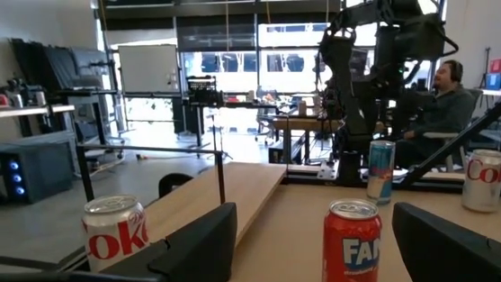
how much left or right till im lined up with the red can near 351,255 5.6 centimeters to the right, roughly.
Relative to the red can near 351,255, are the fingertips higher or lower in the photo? The fingertips are higher in the photo.
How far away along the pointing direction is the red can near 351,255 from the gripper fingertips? It's 16.4 centimeters.
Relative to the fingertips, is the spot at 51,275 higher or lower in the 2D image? The spot at 51,275 is lower in the 2D image.
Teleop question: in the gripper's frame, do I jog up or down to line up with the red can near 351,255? You'd move down.
